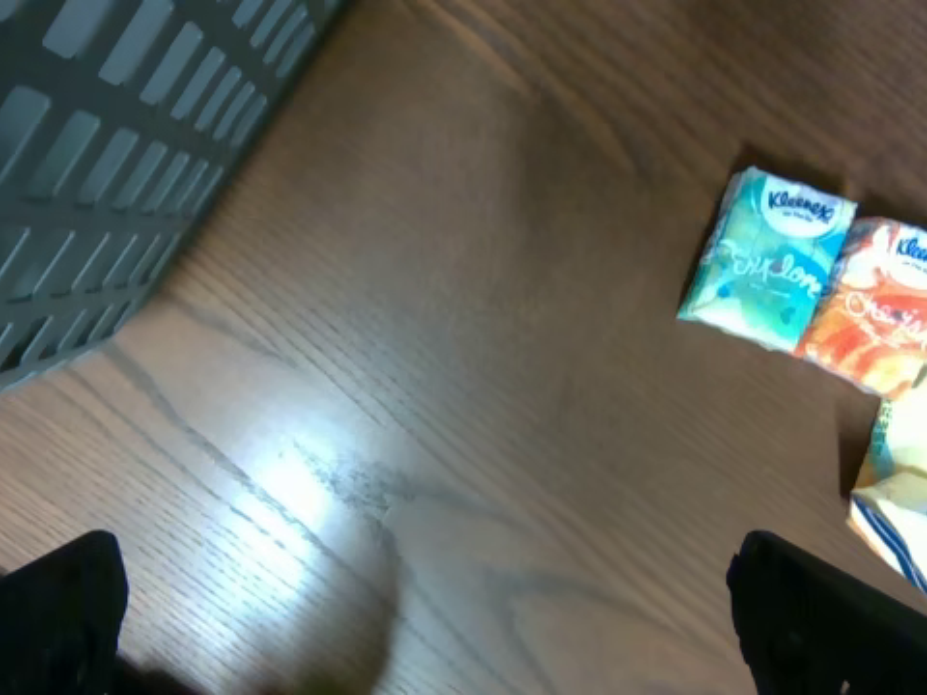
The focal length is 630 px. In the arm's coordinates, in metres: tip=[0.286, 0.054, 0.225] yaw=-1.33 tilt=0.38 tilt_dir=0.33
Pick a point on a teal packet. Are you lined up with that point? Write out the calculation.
Teal packet: pixel (785, 222)
Where the gripper would land: (437, 378)
Gap right in the picture: about 0.157 m
Gap up in the picture: about 0.077 m
Picture right, in the arm's axes = (cos(yaw), sin(yaw)) = (cos(-1.33), sin(-1.33)) = (0.238, -0.971)
Picture up, in the arm's axes = (-sin(yaw), cos(yaw)) = (0.971, 0.238)
Move = gap right * picture right + gap up * picture up = 0.157 * (0.238, -0.971) + 0.077 * (0.971, 0.238) = (0.112, -0.134) m
New position = tip + move = (0.286, 0.054) + (0.112, -0.134) = (0.398, -0.080) m
Distance to move = sqrt(0.112^2 + (-0.134)^2) = 0.175 m
Lined up (within 0.02 m)? 0.175 >= 0.02, so no
